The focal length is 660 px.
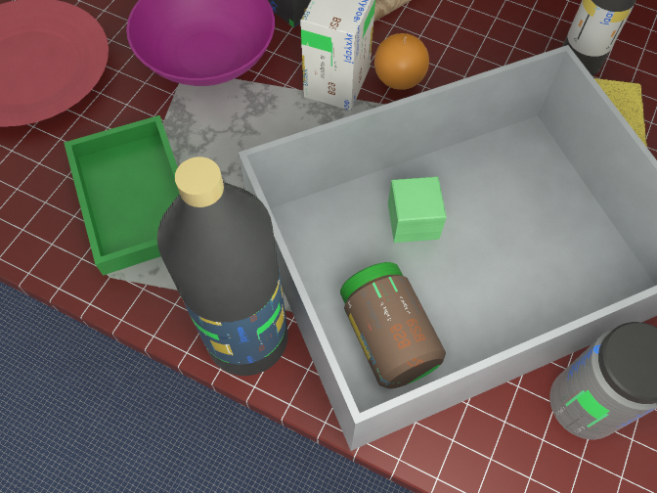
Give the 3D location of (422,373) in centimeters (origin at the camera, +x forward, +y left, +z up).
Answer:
(67.0, -9.6, -12.8)

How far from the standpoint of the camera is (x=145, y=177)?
2.656 ft

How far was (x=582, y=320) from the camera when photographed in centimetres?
60.0

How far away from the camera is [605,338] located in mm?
565

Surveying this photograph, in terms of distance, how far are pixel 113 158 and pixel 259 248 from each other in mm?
401

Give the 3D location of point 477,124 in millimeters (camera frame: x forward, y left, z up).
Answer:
(815, -184, 151)

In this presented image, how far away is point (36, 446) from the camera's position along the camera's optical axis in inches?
56.11

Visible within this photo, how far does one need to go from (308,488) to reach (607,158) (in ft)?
3.111

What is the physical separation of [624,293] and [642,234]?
0.231ft

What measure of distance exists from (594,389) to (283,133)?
0.480 metres

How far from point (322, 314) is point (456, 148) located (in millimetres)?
280

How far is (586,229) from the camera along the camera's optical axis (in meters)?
0.778

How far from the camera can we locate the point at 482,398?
2.261 ft

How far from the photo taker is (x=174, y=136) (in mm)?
842

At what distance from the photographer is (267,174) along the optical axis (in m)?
0.727

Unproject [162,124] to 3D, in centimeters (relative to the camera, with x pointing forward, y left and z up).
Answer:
(81.5, 20.1, 14.8)

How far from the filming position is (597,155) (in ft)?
2.505
